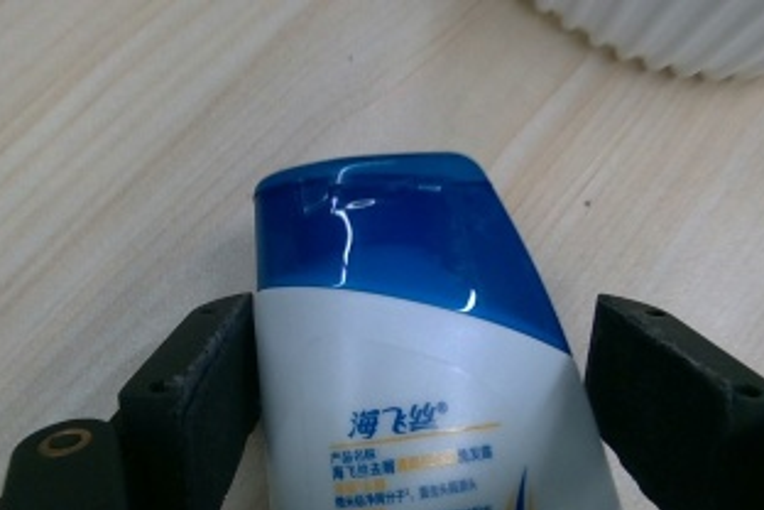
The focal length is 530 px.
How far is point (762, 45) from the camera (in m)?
0.113
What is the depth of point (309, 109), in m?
0.125
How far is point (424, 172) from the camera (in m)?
0.086
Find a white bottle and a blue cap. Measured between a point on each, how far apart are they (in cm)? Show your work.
White bottle: at (439, 476), depth ≈ 7.5 cm
Blue cap: at (390, 226), depth ≈ 8.4 cm
Gap across the image ≈ 3.7 cm
Depth gap = 8.4 - 7.5 = 0.9 cm
Straight-line distance = √(gap across the image² + depth gap²) = √(3.7² + 0.9²) = 3.8 cm
